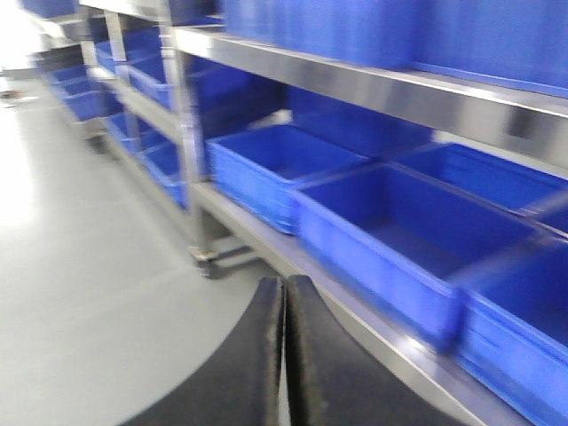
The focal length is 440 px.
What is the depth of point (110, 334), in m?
1.40
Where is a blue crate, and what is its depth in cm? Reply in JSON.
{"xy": [243, 161], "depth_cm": 128.7}
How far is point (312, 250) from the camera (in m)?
1.09
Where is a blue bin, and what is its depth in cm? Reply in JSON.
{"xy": [513, 346], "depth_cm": 69.1}
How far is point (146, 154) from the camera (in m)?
2.06
